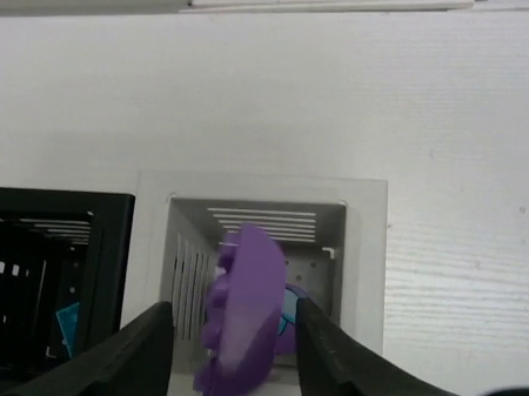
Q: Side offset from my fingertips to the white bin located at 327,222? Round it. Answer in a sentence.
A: To line the gripper up with the white bin located at 327,222, it needs to move 4cm right.
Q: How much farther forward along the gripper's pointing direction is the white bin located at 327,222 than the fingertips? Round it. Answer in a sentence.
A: The fingertips would draw even with the white bin located at 327,222 after a forward move of 7cm.
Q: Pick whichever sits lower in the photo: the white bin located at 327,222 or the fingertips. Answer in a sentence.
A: In the photo, the fingertips appear lower than the white bin located at 327,222.
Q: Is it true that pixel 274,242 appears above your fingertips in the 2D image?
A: Yes.
